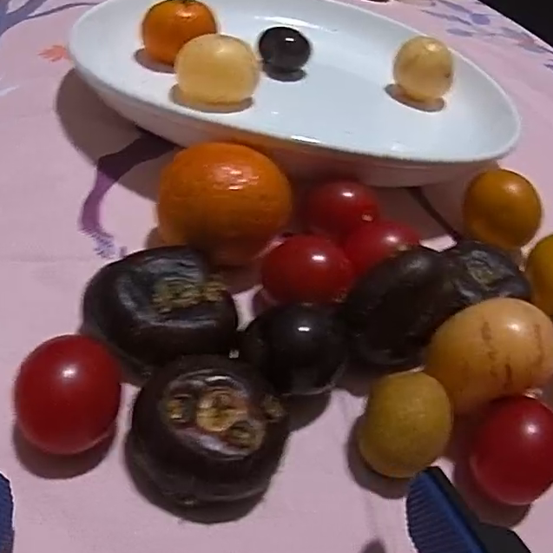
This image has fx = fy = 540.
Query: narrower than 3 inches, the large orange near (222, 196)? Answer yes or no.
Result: yes
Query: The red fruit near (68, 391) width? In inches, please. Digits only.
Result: 1.1
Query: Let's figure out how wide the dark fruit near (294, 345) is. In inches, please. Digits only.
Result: 1.2
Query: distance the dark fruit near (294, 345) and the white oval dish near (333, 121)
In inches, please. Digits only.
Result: 6.7
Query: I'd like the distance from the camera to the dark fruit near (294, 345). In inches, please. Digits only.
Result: 5.6
